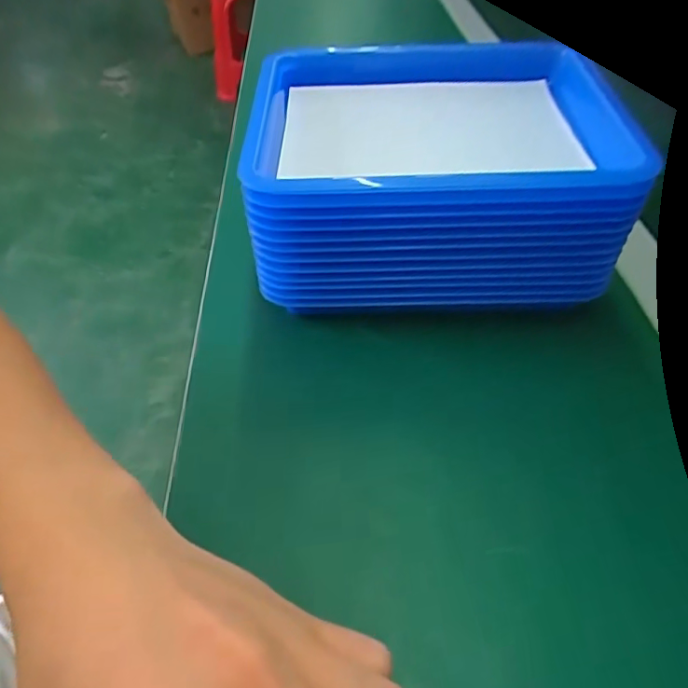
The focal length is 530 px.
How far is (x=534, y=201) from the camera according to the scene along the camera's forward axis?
0.27 metres

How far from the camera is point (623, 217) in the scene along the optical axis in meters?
0.28

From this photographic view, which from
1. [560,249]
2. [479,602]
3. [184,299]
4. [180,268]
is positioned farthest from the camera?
[180,268]

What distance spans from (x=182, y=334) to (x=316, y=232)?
1.22 metres

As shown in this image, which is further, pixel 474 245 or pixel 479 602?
pixel 479 602

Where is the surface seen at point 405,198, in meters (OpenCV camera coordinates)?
(0.031, -0.074, 0.269)

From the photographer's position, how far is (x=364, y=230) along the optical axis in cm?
28.3

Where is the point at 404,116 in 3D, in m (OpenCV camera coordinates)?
(0.047, -0.176, 0.409)

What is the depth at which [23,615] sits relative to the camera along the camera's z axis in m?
0.15

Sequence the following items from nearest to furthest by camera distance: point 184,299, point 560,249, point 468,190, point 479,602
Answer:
1. point 468,190
2. point 560,249
3. point 479,602
4. point 184,299

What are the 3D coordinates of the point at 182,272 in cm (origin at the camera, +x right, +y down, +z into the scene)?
(-48.9, -21.5, 159.9)

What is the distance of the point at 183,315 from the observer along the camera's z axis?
142.0 cm

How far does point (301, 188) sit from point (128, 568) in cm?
18.7

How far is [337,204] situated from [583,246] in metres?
0.14

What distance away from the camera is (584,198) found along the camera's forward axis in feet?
0.90

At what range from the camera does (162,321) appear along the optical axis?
1.45 metres

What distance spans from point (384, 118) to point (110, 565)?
36.4 cm

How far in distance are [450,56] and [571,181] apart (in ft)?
0.56

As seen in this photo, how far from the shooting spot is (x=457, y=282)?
31.2 cm

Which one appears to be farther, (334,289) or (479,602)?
(479,602)

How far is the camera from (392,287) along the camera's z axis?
31.5 cm

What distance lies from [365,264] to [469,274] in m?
0.06
